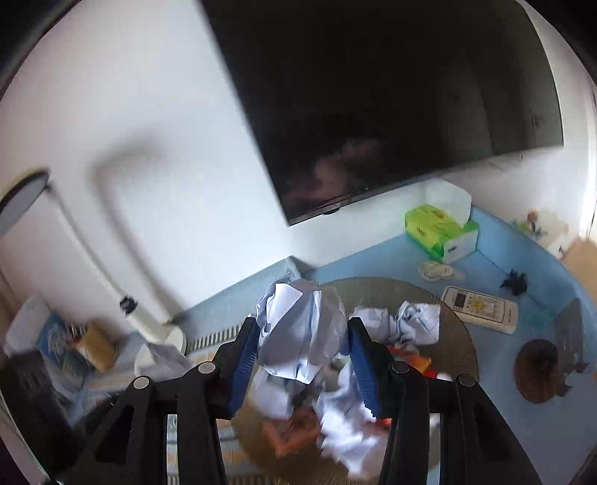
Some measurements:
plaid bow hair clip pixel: Plaid bow hair clip not found.
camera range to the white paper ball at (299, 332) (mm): 116
